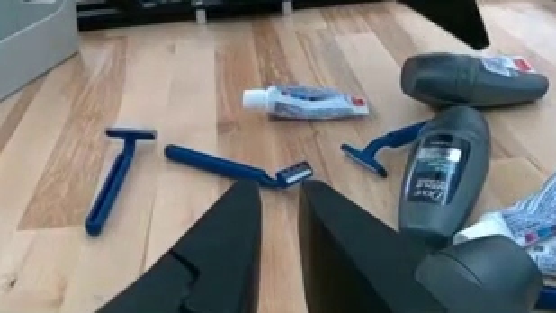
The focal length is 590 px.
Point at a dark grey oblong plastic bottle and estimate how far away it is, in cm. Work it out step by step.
Position in the image: (448, 80)
Endpoints: (402, 80), (547, 80)
Apparent span = 547 - 402 = 145 px
Physical span ≈ 11.8 cm
Distance = focal length * physical span / apparent span = 590 * 11.8 / 145 = 48.0 cm
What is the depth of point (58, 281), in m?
0.34
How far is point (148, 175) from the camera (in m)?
0.43
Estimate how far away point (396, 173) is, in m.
0.40
